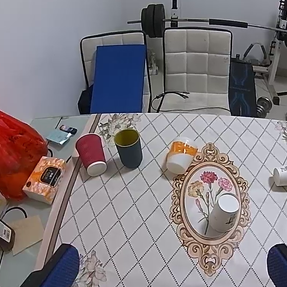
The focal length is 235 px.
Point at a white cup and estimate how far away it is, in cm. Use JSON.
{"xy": [224, 213], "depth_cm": 52.7}
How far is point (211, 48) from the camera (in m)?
1.237
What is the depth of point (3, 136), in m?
0.578
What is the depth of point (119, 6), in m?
1.703
